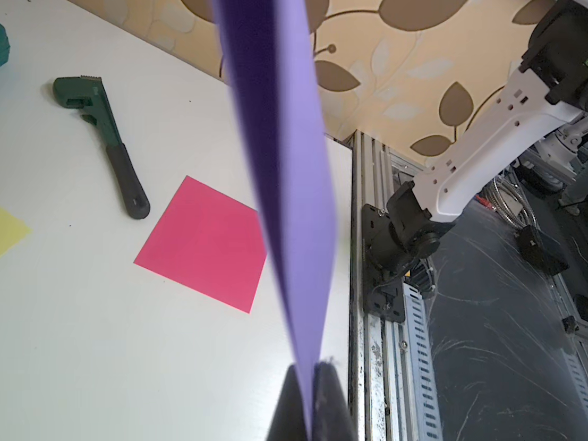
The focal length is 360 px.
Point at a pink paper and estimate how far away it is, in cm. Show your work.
Location: (205, 243)
Endpoints: (191, 288), (231, 198)
Apparent size = sqrt((231 - 191)^2 + (288 - 198)^2) = 98 px
True size ≈ 13.6 cm
Distance from the camera = focal length * true size / apparent size = 360 * 13.6 / 98 = 50.0 cm
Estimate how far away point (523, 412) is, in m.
0.538
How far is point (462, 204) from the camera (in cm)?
46.9
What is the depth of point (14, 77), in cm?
47.2
